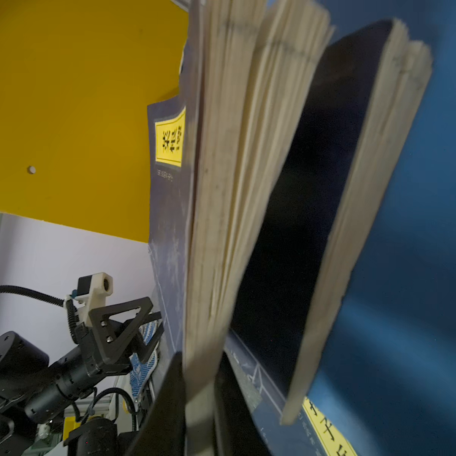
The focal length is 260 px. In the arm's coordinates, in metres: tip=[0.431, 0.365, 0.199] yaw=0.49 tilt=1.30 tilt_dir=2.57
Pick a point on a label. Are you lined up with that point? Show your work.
Label: pixel (170, 129)
Where the gripper would land if lowered vertically: (262, 367)
Gap right in the picture ~ -0.015 m
Gap up in the picture ~ 0.128 m
Picture right, in the arm's axes = (cos(yaw), sin(yaw)) = (cos(0.49), sin(0.49)) = (0.882, 0.471)
Picture up, in the arm's axes = (-sin(yaw), cos(yaw)) = (-0.471, 0.882)
Move = gap right * picture right + gap up * picture up = -0.015 * (0.882, 0.471) + 0.128 * (-0.471, 0.882) = (-0.074, 0.106) m
Goal = tip + move = (0.431, 0.365) + (-0.074, 0.106) = (0.357, 0.471) m
Distance to move = sqrt((-0.074)**2 + 0.106**2) = 0.129 m
Lined up (within 0.02 m)? 0.129 >= 0.02, so no
